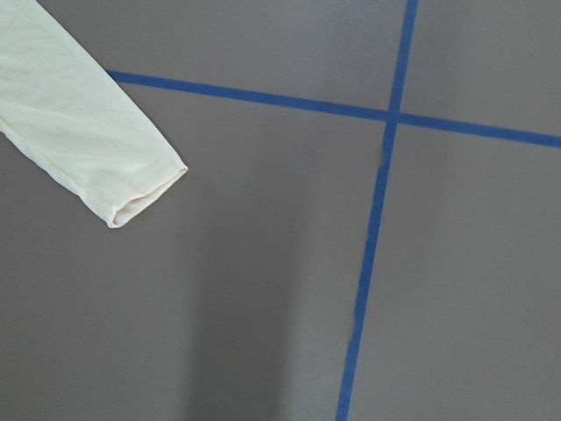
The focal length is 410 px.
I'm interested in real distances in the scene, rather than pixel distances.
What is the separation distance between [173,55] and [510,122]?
1.043 feet

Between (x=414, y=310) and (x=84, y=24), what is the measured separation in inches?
16.44

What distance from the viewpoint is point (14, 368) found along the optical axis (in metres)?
0.389

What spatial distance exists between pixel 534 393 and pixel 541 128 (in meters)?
0.230

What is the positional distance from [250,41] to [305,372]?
311mm

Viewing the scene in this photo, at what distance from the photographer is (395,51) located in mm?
371

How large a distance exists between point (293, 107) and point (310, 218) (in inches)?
4.14

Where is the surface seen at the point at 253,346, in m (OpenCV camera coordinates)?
(-0.025, 0.125, 0.370)

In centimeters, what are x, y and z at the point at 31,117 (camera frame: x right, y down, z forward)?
(-24.7, -9.0, 40.1)

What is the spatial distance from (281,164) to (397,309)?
0.167m

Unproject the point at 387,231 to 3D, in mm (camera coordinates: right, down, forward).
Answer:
(96, 20, 365)

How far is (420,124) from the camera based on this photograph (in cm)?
36.7

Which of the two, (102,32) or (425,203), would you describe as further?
(102,32)

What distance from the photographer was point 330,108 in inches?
14.76

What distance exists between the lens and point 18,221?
39.7 centimetres

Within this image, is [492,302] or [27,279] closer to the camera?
[492,302]

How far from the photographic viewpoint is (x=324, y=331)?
36.5 centimetres

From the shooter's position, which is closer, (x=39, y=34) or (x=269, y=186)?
(x=269, y=186)

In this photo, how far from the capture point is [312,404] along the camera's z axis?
363mm

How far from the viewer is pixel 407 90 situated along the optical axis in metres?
0.369

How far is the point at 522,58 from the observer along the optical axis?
0.361 m
